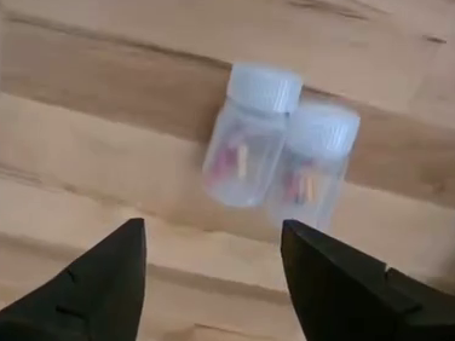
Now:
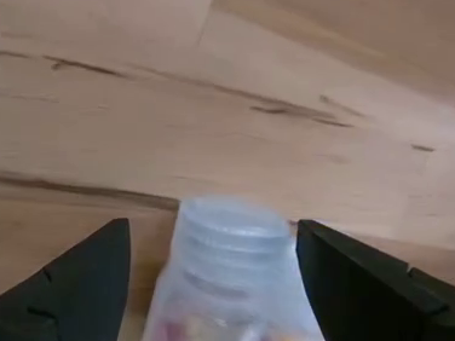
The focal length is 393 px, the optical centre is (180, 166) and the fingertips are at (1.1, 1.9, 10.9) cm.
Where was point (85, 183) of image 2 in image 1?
[175, 48]
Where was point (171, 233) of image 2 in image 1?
[227, 87]
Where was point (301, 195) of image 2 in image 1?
[324, 69]
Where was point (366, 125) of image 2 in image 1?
[382, 18]
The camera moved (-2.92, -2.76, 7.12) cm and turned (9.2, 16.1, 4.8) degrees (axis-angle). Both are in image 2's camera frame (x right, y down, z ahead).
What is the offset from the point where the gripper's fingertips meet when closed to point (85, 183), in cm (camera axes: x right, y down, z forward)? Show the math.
Same point in image 1: (175, 48)
Lens distortion: small
Without the rotation = (175, 48) rotated by (-9.2, -16.1, -4.8) degrees = (56, 116)
Disparity in y = 116 - 183 = -67 px
Pixels from centre = 116 - 166 = -50 px
Depth = (focal length * move down - pixels from centre * move ahead) / disparity = (393 * (-2.76) - (-50) * 7.12) / (-67) = (-1084.68 - (-356)) / (-67) = -728.68 / (-67) = 10.9 cm
Right of the camera = (x - centre x) * depth / focal length = (85 - 180) * 10.9 / 393 = -2.6 cm
Down from the camera = (y - centre y) * depth / focal length = (183 - 166) * 10.9 / 393 = 0.5 cm
Offset = (right, down, depth) - fingertips = (-2.6, 0.5, 10.9) - (1.1, 1.9, 10.9) = (-3.7, -1.4, 0.0) cm
Would the fingertips close on that exact spot? maybe
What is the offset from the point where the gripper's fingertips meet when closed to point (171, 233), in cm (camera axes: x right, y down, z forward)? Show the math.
Same point in image 1: (227, 87)
Lens distortion: small
Without the rotation = (227, 87) rotated by (-9.2, -16.1, -4.8) degrees = (112, 152)
Disparity in y = 152 - 233 = -81 px
Pixels from centre = 152 - 166 = -14 px
Depth = (focal length * move down - pixels from centre * move ahead) / disparity = (393 * (-2.76) - (-14) * 7.12) / (-81) = (-1084.68 - (-99.68)) / (-81) = -985 / (-81) = 12.2 cm
Right of the camera = (x - centre x) * depth / focal length = (171 - 180) * 12.2 / 393 = -0.3 cm
Down from the camera = (y - centre y) * depth / focal length = (233 - 166) * 12.2 / 393 = 2.1 cm
Offset = (right, down, depth) - fingertips = (-0.3, 2.1, 12.2) - (1.1, 1.9, 10.9) = (-1.4, 0.2, 1.3) cm
Would the fingertips close on that exact spot? maybe
